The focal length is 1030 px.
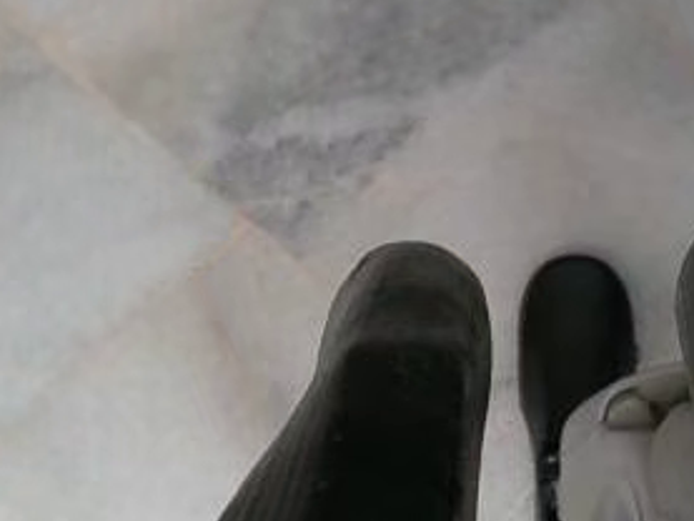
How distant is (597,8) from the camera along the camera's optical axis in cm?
60.5

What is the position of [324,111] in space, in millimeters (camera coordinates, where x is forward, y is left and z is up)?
(650, 12, 94)

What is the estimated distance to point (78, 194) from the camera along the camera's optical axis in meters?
0.692

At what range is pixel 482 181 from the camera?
630mm

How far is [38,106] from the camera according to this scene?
693 mm

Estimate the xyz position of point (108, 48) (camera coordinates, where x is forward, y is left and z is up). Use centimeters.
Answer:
(67.9, 14.9, 13.5)

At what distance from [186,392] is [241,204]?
0.127 m

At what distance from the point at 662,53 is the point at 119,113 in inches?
13.63

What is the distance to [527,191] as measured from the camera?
0.624m

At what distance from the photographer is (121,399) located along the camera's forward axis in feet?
2.282

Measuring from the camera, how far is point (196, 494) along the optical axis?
68.9 centimetres

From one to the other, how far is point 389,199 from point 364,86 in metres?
0.072

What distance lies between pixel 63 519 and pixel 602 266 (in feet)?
1.281

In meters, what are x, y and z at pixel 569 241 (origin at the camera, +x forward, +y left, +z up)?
(0.620, -0.139, 0.011)

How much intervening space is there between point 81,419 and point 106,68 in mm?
228

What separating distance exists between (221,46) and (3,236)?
0.191m

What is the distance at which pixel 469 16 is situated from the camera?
0.624m

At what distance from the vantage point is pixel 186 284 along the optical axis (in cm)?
68.0
